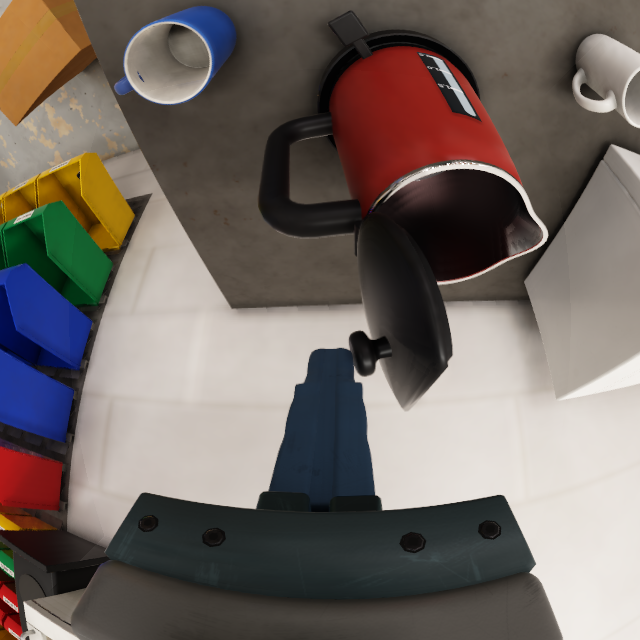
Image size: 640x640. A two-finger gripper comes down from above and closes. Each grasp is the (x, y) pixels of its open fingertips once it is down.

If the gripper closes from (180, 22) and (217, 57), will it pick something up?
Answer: No

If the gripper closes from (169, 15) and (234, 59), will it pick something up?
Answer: Yes

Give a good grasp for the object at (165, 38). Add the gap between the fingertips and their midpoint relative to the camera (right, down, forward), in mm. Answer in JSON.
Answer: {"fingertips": [[176, 8], [225, 67]], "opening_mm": 90, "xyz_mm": [-119, -283, 216]}

